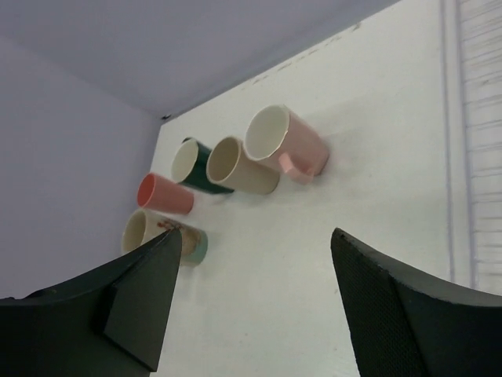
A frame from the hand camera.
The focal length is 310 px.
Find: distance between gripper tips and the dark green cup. 414 millimetres
